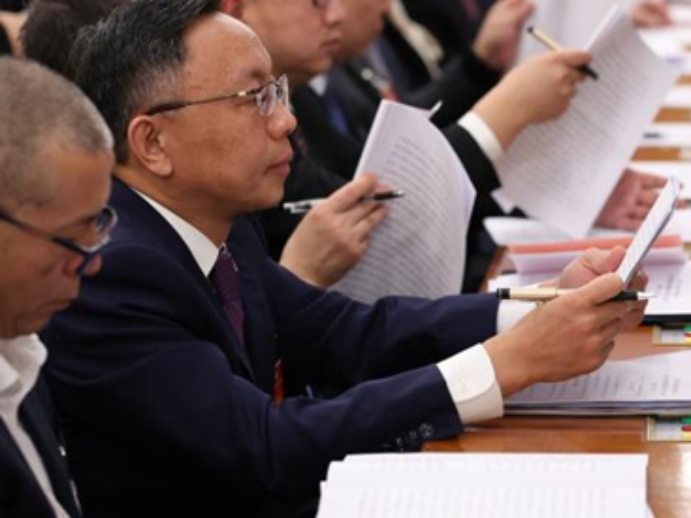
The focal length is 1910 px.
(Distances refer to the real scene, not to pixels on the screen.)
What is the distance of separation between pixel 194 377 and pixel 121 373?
93 millimetres

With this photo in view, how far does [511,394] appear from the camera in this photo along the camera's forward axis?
8.29ft

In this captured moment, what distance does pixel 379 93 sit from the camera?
14.5 feet

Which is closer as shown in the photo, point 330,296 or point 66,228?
point 66,228

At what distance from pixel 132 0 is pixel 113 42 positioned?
10 centimetres

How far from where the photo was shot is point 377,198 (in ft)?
9.91

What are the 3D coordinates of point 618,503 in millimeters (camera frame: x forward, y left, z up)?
(2143, -305, -273)

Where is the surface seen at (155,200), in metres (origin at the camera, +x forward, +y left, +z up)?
(2.60, 0.26, 0.08)

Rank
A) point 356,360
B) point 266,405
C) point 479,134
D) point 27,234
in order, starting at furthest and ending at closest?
point 479,134 > point 356,360 > point 266,405 > point 27,234

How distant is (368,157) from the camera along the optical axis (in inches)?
119

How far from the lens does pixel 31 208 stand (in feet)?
6.58

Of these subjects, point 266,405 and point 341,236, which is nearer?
point 266,405

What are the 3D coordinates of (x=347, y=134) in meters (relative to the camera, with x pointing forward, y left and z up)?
(3.91, 0.00, 0.25)

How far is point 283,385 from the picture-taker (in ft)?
9.70

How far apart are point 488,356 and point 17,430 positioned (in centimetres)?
69

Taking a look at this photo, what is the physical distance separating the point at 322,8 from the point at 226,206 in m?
1.02

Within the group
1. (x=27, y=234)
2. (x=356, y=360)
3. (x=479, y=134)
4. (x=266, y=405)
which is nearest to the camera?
(x=27, y=234)

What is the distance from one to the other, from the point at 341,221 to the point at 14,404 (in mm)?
1020

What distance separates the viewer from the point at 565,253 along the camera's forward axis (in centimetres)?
309

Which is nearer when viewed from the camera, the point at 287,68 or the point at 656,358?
the point at 656,358

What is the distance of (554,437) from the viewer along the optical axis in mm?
2465

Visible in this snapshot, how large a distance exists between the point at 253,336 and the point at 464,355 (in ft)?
1.21

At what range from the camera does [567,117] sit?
3596 mm
